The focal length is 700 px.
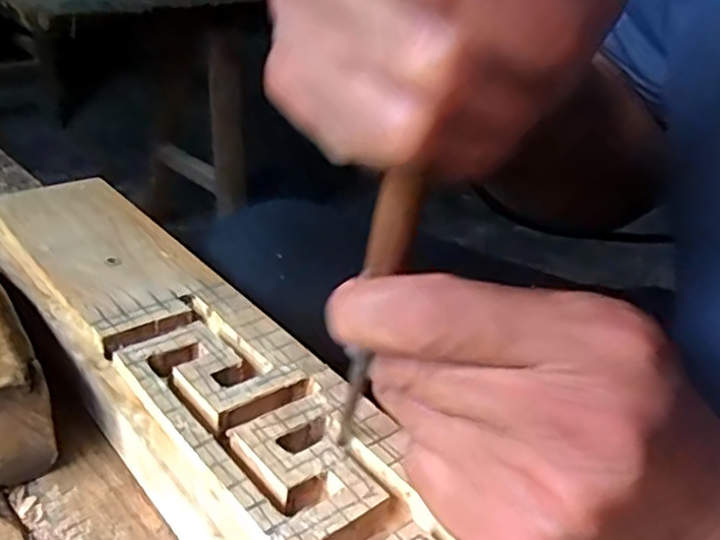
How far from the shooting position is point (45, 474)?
249mm

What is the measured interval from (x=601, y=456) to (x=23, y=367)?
183mm

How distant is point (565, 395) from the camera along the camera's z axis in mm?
185

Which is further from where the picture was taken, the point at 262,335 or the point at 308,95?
the point at 262,335

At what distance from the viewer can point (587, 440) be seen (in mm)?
181

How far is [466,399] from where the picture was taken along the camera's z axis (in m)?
0.198

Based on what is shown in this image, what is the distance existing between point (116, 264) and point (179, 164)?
95.4 centimetres

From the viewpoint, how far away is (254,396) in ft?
0.858

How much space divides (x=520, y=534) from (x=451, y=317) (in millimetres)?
60

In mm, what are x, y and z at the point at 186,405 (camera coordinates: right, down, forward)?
(-65, 50, 253)

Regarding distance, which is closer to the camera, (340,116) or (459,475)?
(340,116)

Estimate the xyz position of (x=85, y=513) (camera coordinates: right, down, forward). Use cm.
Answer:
(-9.8, 8.7, 23.8)

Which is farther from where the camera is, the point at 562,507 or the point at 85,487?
the point at 85,487

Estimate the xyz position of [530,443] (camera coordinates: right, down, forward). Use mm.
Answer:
(43, 45, 189)

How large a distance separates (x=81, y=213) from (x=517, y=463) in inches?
10.90

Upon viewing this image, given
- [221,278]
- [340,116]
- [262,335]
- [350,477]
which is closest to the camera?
[340,116]

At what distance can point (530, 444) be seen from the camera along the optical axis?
0.621 ft

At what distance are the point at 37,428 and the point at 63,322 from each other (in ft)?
0.211

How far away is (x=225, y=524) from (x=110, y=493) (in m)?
0.058

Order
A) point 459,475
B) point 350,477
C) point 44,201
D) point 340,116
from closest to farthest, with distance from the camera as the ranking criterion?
point 340,116, point 459,475, point 350,477, point 44,201

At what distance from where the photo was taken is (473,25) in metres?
0.145

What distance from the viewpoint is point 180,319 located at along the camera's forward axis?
299 mm

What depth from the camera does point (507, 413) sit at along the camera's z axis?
0.192 metres
